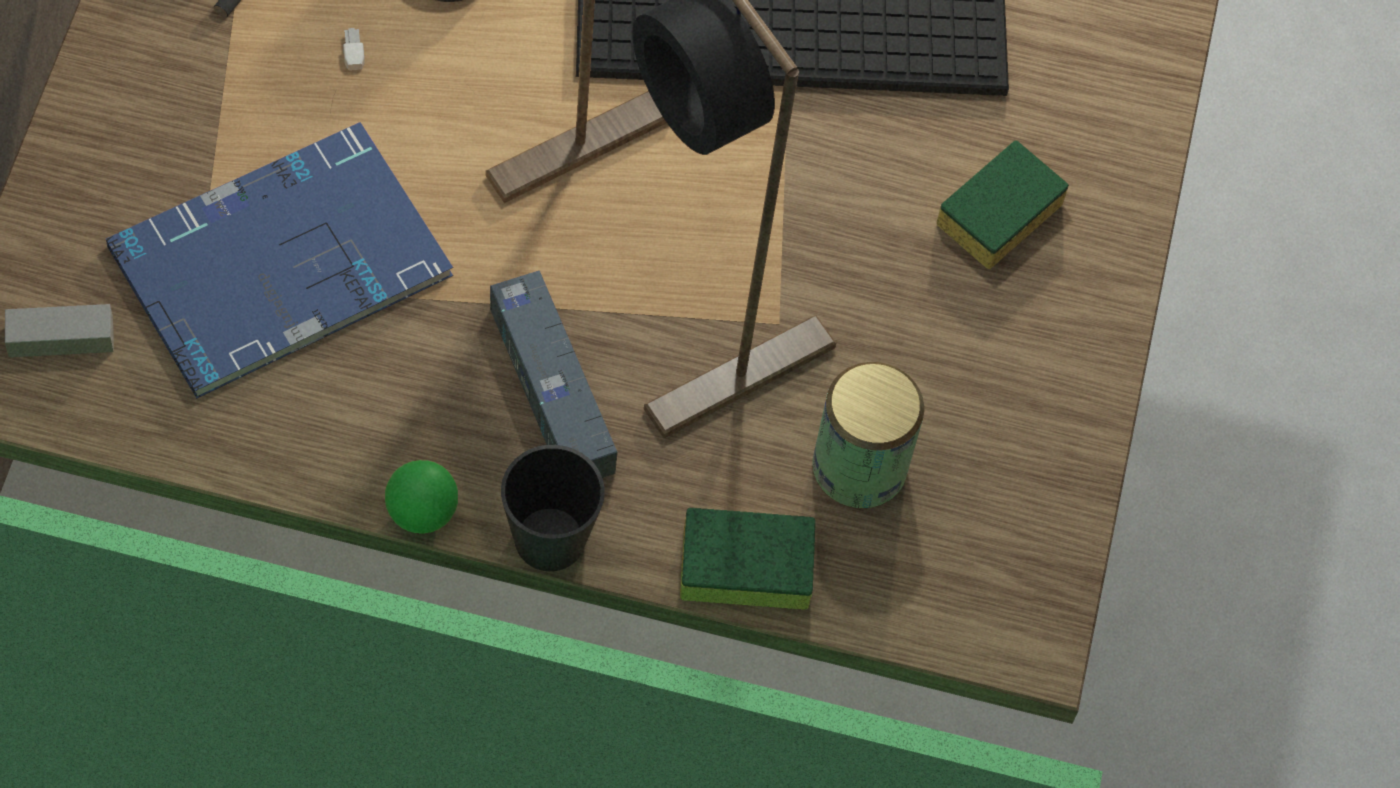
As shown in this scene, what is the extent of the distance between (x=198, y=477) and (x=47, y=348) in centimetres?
15.9

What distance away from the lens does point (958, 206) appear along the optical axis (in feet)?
8.274

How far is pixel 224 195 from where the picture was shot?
2.500 metres

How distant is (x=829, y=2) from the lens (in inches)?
103.19

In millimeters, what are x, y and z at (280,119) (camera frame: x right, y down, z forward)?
(-341, -223, 2552)

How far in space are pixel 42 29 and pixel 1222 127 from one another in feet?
4.217

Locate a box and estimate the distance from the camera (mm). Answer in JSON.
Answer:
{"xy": [550, 369], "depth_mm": 2420}

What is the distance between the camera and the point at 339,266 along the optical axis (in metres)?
2.477

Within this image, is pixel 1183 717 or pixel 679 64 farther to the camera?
pixel 1183 717

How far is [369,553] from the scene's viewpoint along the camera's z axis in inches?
122.24

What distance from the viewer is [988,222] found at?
2.517 m

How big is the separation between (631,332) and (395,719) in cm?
36.2

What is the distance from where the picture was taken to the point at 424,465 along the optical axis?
2.362m

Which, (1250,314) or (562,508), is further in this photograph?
(1250,314)

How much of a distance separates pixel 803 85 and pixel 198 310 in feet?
1.749

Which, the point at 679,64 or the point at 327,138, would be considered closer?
the point at 679,64

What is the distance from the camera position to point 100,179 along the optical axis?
2516mm

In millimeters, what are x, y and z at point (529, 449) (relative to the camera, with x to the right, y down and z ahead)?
(-127, 41, 2336)
